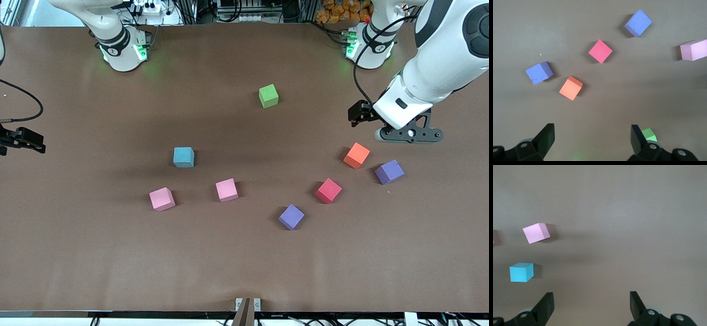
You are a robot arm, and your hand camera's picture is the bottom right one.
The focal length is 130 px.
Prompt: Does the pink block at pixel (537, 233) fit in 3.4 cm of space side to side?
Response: no

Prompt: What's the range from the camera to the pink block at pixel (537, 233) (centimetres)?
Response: The pink block at pixel (537, 233) appears at a camera distance of 46.3 cm.

